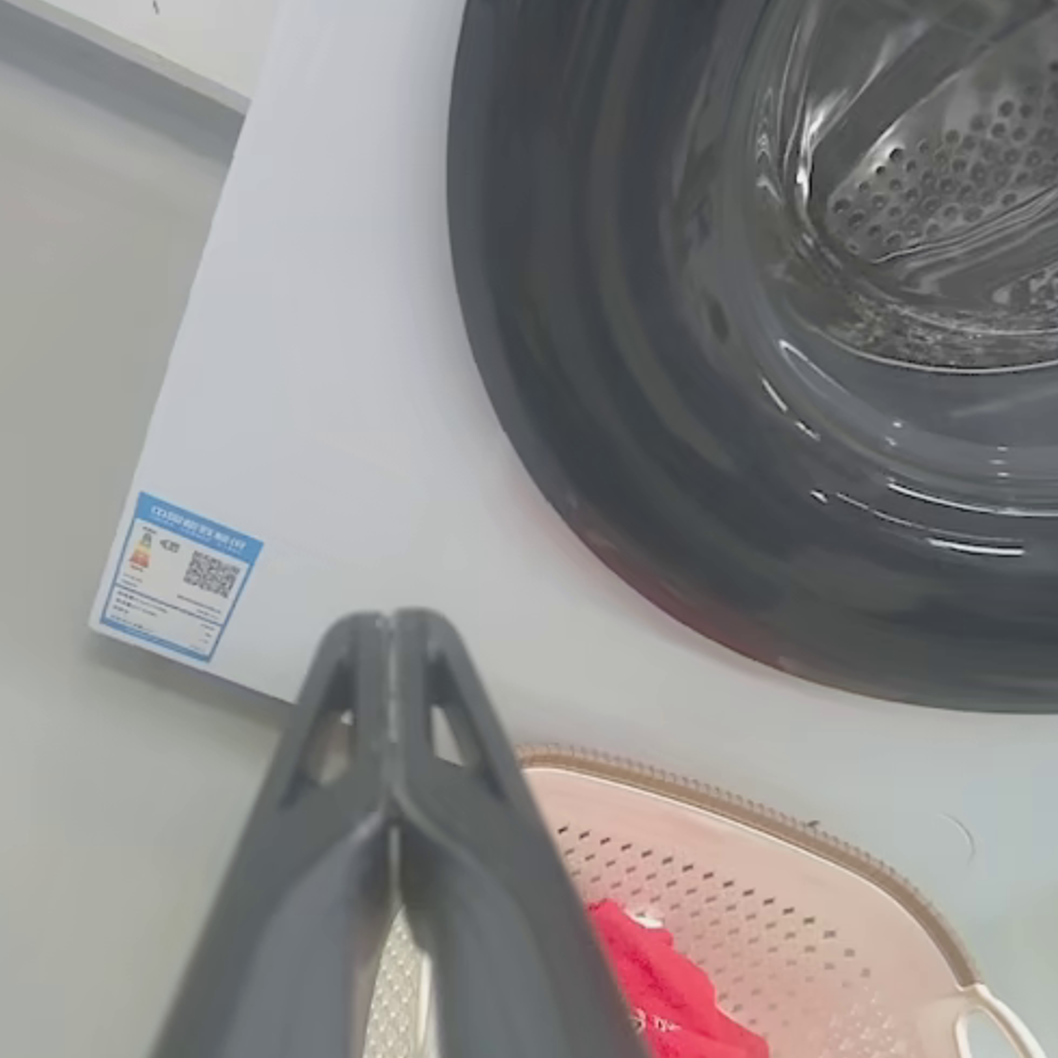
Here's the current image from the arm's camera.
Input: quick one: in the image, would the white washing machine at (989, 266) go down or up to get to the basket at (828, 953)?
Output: down
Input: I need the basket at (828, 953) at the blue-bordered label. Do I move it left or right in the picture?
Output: left
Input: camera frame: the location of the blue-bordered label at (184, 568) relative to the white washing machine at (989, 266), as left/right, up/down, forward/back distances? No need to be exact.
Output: left by 35cm, down by 12cm and forward by 14cm
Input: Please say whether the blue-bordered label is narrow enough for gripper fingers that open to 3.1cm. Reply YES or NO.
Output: NO
